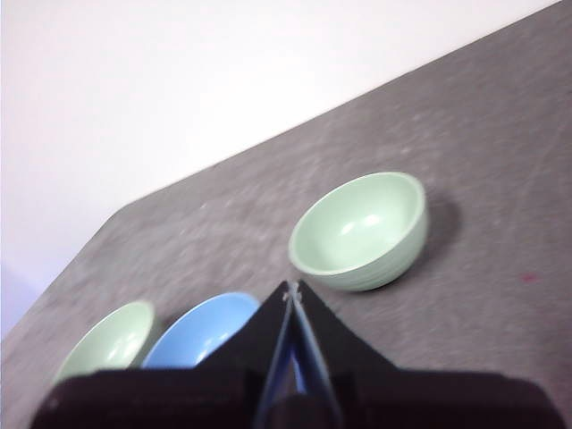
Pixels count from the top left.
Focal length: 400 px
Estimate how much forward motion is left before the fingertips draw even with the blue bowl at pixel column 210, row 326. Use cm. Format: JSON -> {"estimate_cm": 22.2}
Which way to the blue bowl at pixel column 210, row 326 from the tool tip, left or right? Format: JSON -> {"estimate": "left"}
